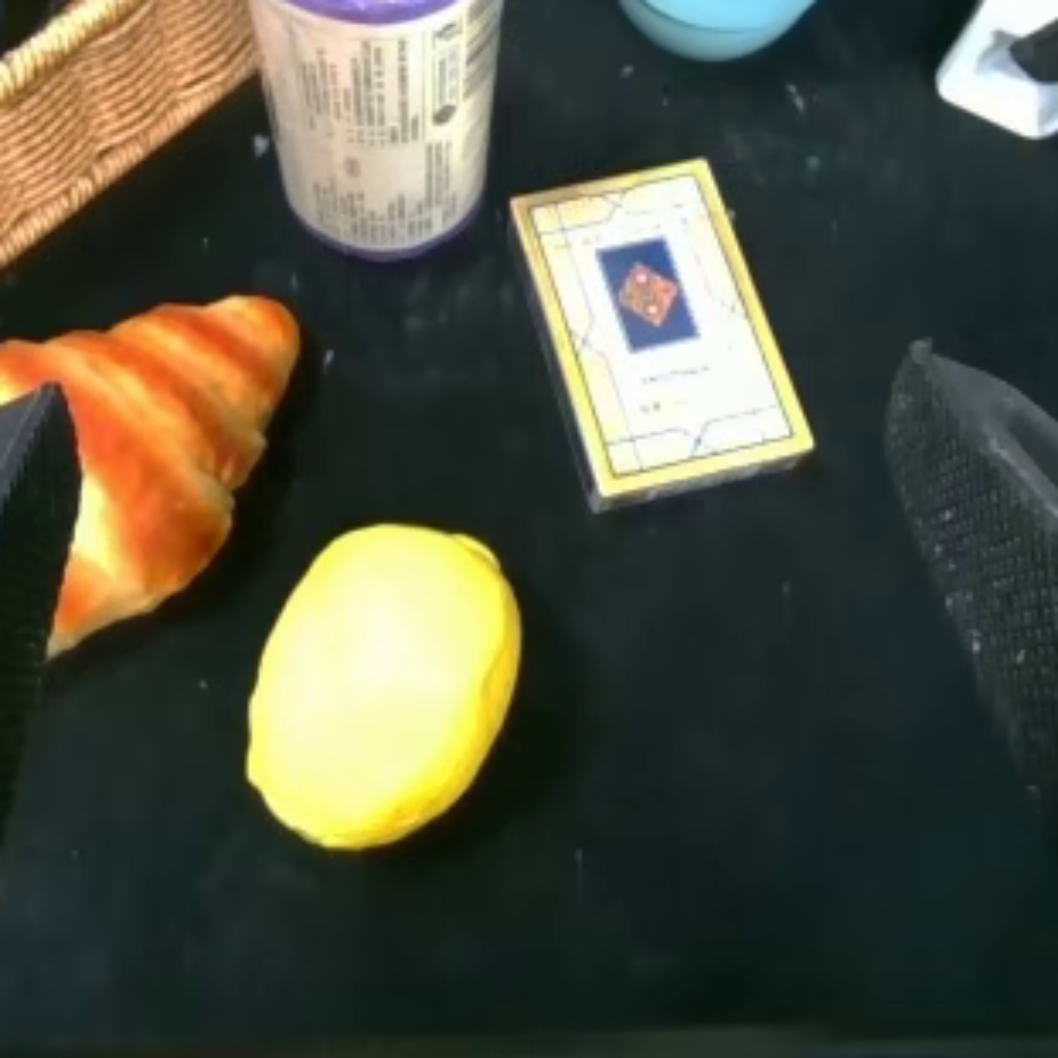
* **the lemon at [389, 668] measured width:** 2.2 in
